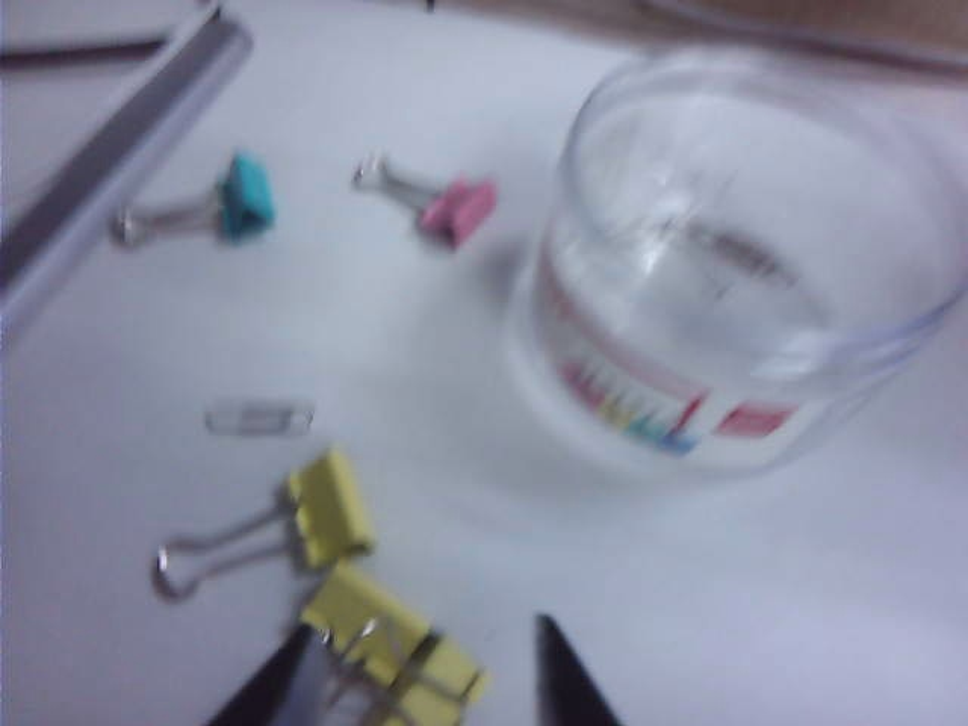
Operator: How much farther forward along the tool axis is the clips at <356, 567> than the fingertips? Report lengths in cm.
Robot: The forward distance from the fingertips along the gripper's pointing direction to the clips at <356, 567> is 5.8cm.
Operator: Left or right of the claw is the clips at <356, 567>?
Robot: In the photo, the clips at <356, 567> is found to the left of the gripper.
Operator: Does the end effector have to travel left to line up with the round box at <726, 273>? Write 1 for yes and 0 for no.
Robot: 0
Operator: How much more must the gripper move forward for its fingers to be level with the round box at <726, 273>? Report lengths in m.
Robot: The round box at <726, 273> lies ahead of the gripper tips, along the gripper axis, by 0.153m.
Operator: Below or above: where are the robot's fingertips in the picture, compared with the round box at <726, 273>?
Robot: In the picture, the robot's fingertips are below the round box at <726, 273>.
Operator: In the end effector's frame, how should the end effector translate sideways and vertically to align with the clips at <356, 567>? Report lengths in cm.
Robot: To line the gripper up with the clips at <356, 567> in its own frame, it should move 2.6cm to the left and 4.6cm down.
